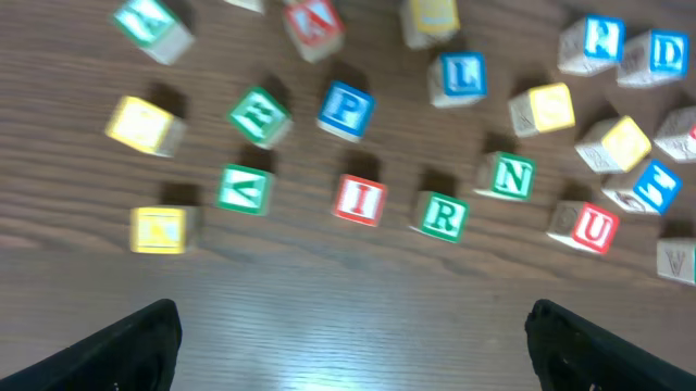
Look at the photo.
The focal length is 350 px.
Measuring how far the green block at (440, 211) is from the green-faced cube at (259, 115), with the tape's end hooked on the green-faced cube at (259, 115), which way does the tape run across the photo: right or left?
right
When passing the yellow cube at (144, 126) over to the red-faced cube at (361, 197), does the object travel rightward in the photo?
yes
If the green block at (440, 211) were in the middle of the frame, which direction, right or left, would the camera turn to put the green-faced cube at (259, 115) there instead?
left
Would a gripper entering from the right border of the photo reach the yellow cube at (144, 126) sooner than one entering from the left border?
no
